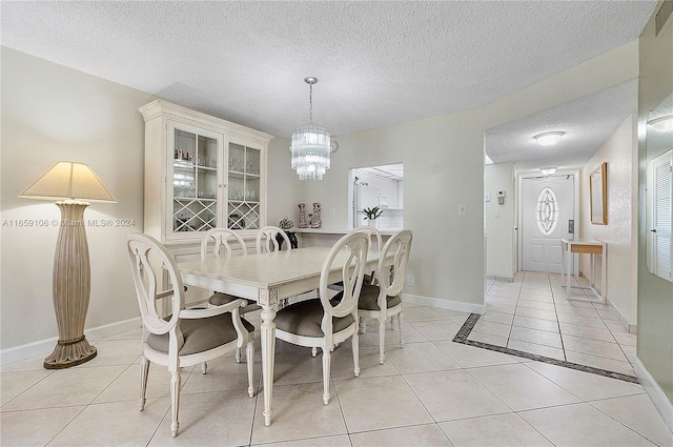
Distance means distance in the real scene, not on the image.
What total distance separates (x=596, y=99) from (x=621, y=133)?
1166 millimetres

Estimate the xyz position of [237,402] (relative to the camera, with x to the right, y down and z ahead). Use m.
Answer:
(-0.56, 1.02, 1.72)

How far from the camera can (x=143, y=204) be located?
2873mm

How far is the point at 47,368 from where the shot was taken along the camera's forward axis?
209 cm

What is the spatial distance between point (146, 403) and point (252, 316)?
1512mm

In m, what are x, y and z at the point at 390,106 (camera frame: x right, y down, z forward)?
(0.58, -1.25, 3.24)

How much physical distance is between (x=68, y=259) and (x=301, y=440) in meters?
2.05

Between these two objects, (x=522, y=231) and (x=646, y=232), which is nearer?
(x=646, y=232)

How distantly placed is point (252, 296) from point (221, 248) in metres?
1.90

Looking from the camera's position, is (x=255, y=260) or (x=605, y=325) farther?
(x=605, y=325)

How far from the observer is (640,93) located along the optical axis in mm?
1906

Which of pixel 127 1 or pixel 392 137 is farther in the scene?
pixel 392 137

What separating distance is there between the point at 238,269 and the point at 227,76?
1670mm

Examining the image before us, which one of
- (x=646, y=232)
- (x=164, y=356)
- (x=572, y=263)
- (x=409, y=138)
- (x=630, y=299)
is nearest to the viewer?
(x=164, y=356)

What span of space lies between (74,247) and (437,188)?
346 cm

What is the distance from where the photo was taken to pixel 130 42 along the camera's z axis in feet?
6.78

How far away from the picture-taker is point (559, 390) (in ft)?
5.99

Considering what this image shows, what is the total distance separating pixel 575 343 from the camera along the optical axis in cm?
254

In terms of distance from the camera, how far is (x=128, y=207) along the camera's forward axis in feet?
9.11

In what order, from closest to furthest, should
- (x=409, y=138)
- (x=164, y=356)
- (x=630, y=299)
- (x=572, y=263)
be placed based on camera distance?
(x=164, y=356), (x=630, y=299), (x=409, y=138), (x=572, y=263)

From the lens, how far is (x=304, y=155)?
2592 mm

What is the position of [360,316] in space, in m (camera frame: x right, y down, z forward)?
(0.18, 0.69, 2.24)

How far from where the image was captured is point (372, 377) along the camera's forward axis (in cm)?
199
